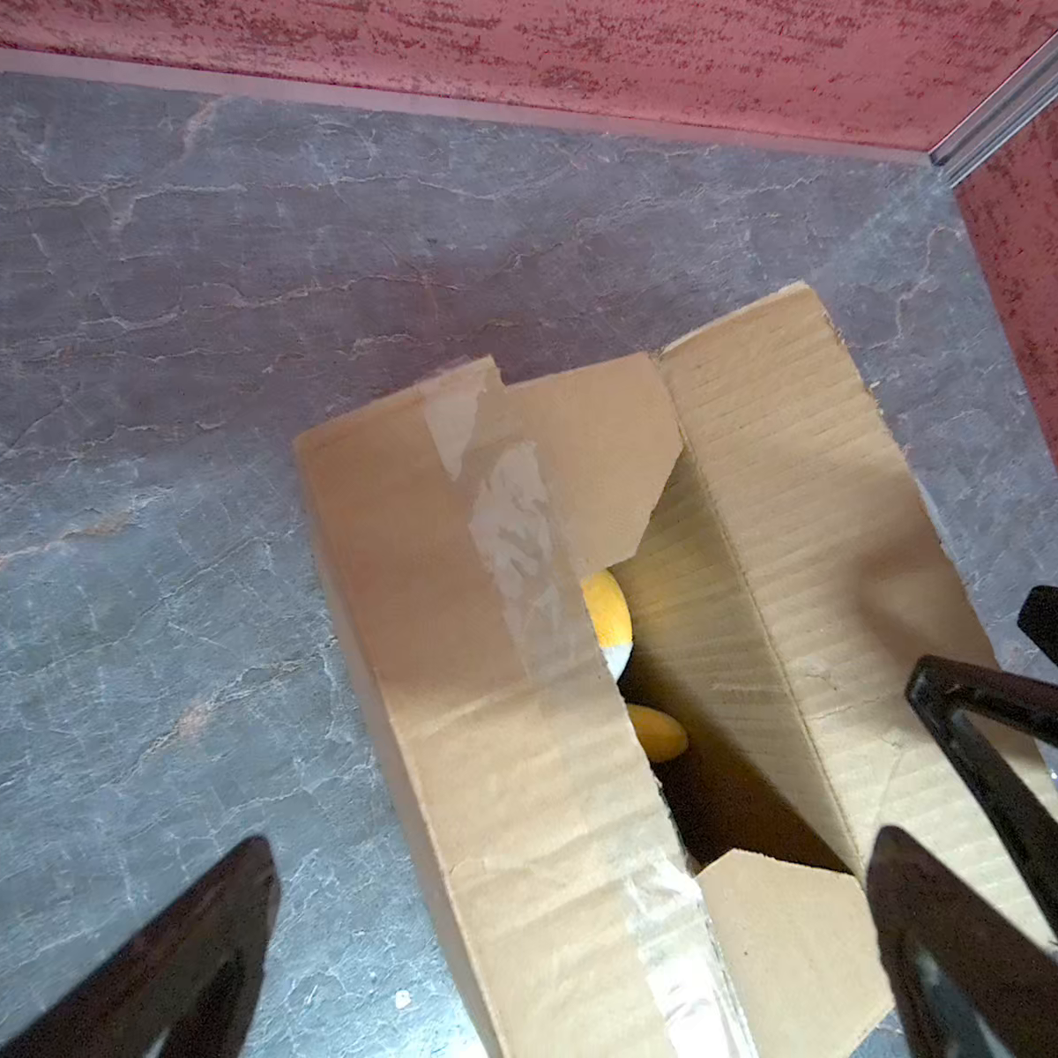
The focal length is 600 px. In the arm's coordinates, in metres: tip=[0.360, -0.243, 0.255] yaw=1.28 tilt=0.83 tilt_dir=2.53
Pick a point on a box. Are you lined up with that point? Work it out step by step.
Box: at (510, 733)
Spot straight below the gripper: (473, 808)
Gap right in the picture ≈ 0.009 m
Gap up in the picture ≈ 0.018 m
Picture right, in the arm's axes = (cos(yaw), sin(yaw)) = (cos(1.28), sin(1.28)) = (0.287, 0.958)
Picture up, in the arm's axes = (-sin(yaw), cos(yaw)) = (-0.958, 0.287)
Move = gap right · picture right + gap up · picture up = 0.009 · (0.287, 0.958) + 0.018 · (-0.958, 0.287) = (-0.015, 0.014) m
Goal = tip + move = (0.360, -0.243) + (-0.015, 0.014) = (0.345, -0.229) m
Length of the move = √((-0.015)² + 0.014²) = 0.021 m
Lined up (within 0.02 m)? 0.021 ≥ 0.02, so no
